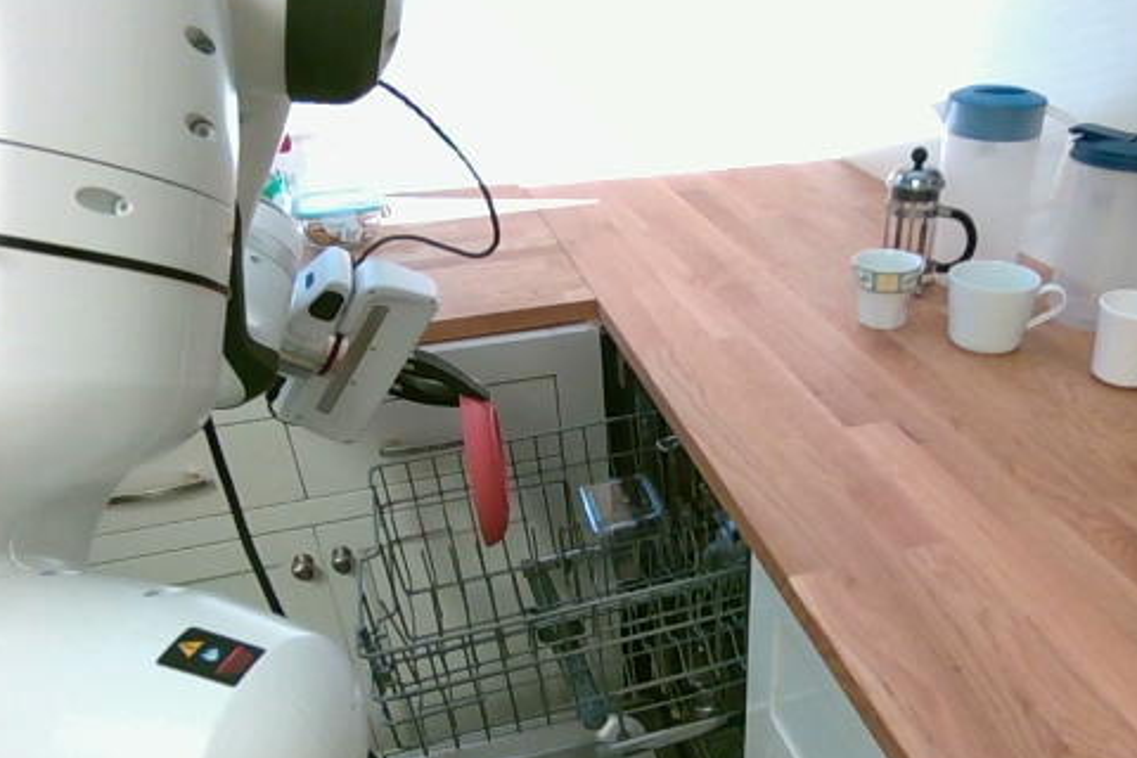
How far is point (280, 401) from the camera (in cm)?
91.0
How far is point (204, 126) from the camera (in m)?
0.54
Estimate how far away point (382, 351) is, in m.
0.89
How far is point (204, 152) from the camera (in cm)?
54.7
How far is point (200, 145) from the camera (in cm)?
54.4
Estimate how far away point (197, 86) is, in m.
0.52
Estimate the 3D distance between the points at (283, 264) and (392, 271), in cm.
13.3
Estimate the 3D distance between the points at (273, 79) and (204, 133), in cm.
5.2
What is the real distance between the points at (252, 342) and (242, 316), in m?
0.04
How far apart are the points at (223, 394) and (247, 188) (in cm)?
18.9
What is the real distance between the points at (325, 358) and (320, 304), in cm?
6.2
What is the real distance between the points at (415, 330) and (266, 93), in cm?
34.7
